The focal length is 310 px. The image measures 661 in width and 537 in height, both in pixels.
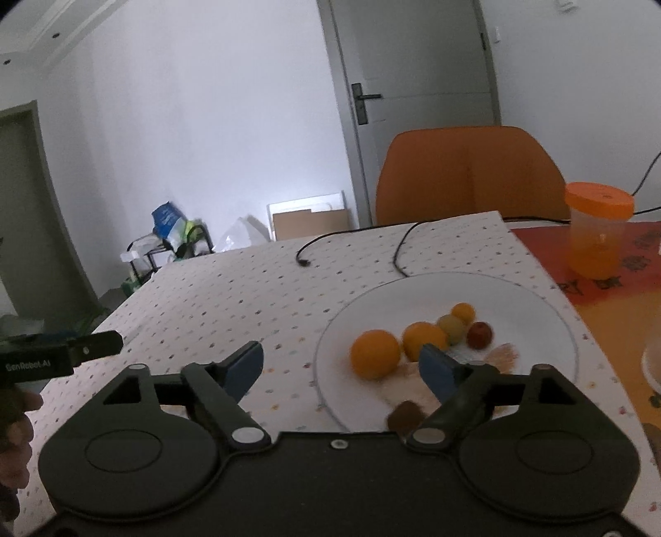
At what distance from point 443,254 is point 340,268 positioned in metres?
0.147

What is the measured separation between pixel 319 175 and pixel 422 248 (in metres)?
1.361

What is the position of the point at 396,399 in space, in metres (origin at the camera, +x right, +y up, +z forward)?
(0.040, -0.089, 0.205)

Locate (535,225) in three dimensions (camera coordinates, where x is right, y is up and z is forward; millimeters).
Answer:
(348, 87, 467)

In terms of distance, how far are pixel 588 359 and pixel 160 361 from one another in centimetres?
44.8

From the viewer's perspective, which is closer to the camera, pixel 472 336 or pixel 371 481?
pixel 371 481

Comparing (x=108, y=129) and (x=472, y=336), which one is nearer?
(x=472, y=336)

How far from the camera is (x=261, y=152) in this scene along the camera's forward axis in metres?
1.637

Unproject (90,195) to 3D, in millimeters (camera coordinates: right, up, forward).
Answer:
(-2031, 642, 1833)

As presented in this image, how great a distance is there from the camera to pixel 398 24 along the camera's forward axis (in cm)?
120.3

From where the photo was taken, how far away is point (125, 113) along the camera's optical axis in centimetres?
153.0

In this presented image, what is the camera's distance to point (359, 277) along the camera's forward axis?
405mm

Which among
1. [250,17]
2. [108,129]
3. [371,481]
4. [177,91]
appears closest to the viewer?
[371,481]

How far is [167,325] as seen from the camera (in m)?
0.386

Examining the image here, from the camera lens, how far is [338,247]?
0.503 meters

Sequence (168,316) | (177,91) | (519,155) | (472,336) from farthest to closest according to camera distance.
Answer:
(177,91) > (519,155) > (168,316) > (472,336)

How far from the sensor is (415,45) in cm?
125.4

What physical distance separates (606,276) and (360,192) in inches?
58.49

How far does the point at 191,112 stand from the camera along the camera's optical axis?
1.534 meters

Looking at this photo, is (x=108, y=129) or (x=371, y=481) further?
(x=108, y=129)

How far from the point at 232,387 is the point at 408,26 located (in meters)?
1.778

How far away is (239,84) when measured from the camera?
144.8 centimetres

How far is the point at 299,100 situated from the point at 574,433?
1756 millimetres
